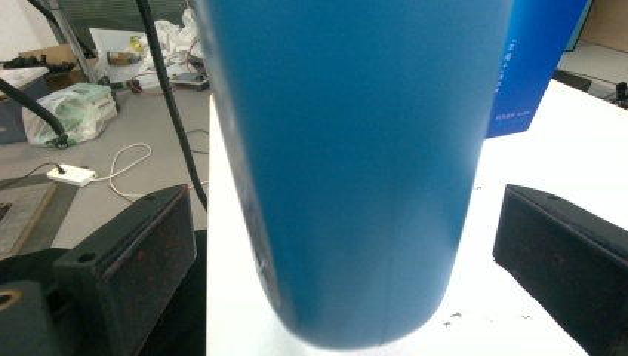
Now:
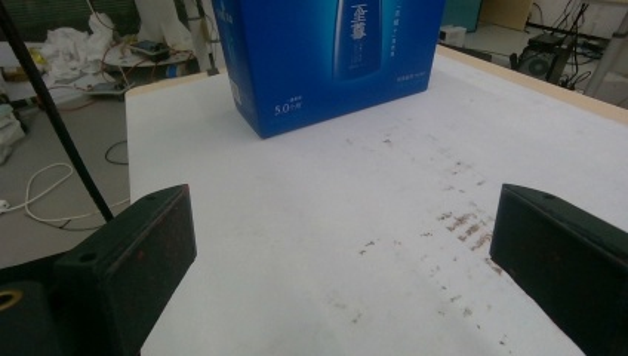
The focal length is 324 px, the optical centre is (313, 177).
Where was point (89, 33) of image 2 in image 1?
[181, 26]
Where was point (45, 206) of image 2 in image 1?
[123, 181]
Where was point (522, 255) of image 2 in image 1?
on the gripper
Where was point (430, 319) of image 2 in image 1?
out of view
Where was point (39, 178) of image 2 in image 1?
[122, 154]
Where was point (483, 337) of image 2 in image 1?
out of view
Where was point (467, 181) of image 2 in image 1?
hidden
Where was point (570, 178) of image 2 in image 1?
out of view
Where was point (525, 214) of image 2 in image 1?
on the gripper
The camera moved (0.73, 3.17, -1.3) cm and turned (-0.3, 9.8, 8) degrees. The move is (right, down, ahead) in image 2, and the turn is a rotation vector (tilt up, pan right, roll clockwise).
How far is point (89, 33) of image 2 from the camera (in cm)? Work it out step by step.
In image 1: (181, 26)
Lens distortion: small
Corrected for the turn = (181, 26) rotated by (0.3, -9.8, -8) degrees = (88, 35)
Disparity in y = 35 - 33 = 2 px, too small to triangulate
Estimated depth ≈ 253.7 cm
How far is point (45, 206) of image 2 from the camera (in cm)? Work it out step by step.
In image 1: (123, 181)
Lens distortion: small
Corrected for the turn = (123, 181) rotated by (0.3, -9.8, -8) degrees = (42, 214)
Disparity in y = 214 - 206 = 8 px, too small to triangulate
Estimated depth ≈ 159.8 cm
